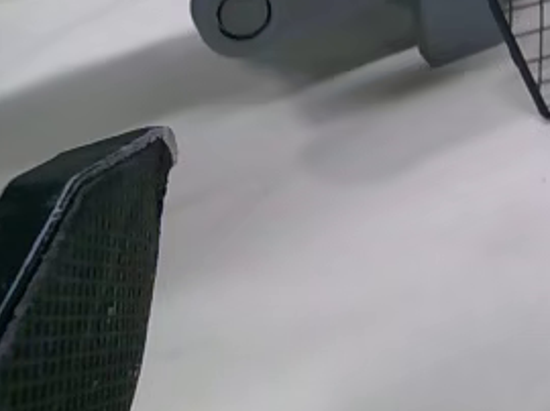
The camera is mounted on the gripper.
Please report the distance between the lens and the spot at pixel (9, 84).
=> 43.5cm.
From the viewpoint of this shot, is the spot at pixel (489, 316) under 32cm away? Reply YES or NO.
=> YES.
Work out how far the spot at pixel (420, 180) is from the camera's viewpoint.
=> 30.2cm.
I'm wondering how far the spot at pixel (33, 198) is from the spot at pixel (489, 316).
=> 19.6cm.
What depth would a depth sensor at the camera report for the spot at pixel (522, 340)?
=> 23.8cm.
